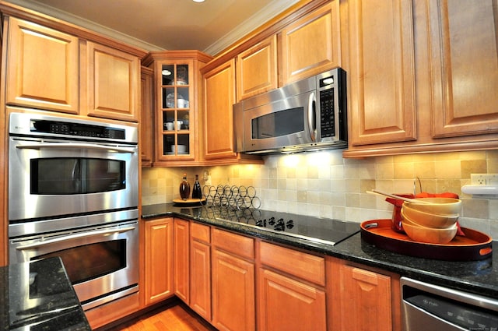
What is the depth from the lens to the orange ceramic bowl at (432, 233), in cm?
102.4
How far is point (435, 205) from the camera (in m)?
1.007
